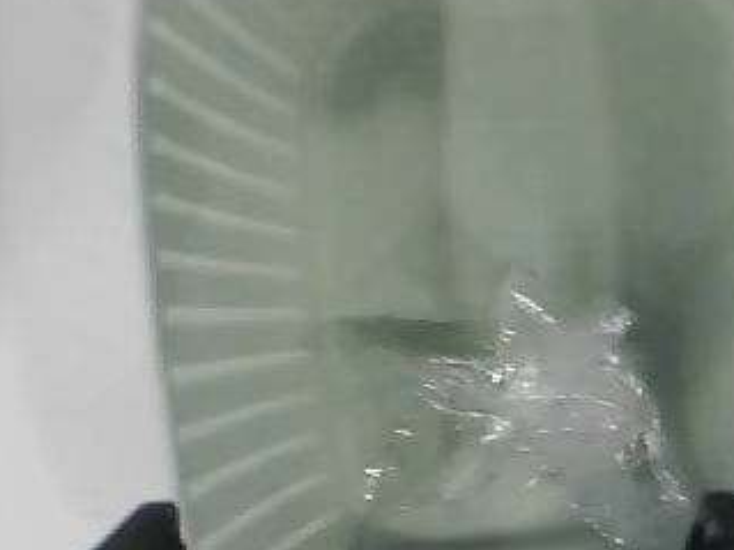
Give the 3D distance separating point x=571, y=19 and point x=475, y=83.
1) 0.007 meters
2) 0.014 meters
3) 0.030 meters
3)
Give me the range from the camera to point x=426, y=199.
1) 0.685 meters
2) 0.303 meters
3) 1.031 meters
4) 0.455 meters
2)
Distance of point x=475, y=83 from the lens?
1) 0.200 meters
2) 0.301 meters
2)
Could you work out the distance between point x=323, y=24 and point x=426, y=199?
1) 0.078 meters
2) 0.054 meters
2)
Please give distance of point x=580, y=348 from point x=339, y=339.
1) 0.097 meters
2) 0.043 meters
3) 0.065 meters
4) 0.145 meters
3)
